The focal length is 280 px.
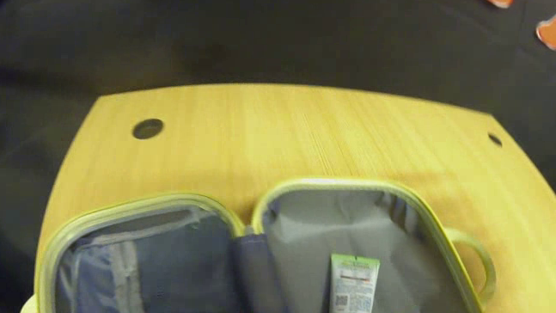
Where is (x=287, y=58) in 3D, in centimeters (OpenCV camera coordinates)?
(1.1, -21.3, 49.3)

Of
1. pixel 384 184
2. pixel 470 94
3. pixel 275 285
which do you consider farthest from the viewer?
pixel 470 94

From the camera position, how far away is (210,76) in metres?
0.499

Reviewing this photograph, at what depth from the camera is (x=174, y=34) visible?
0.402 m

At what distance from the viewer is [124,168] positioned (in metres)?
0.350

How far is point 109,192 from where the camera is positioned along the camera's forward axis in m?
0.317

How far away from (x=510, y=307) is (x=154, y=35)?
0.753 m

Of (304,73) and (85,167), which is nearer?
(85,167)

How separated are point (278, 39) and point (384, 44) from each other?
0.680 ft

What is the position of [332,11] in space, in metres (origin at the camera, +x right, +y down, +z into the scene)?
(0.081, -0.294, 0.417)

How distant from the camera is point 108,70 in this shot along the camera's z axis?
41.5cm

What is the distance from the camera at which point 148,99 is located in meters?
0.471

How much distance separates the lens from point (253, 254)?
8.18 inches

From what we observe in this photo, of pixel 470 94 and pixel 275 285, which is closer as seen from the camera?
pixel 275 285

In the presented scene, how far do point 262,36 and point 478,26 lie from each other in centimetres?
43.9

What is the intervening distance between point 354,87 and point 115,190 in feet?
1.673

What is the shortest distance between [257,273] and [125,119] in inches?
15.11

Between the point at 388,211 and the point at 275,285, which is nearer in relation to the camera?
the point at 275,285

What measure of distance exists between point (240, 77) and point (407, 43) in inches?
13.32

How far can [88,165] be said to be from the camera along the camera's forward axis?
344 mm

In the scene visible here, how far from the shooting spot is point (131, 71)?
1.437 feet

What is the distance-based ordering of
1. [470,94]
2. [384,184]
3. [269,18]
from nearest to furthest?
[384,184] → [269,18] → [470,94]

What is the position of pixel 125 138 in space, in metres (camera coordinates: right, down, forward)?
(-0.244, -0.045, 0.392)
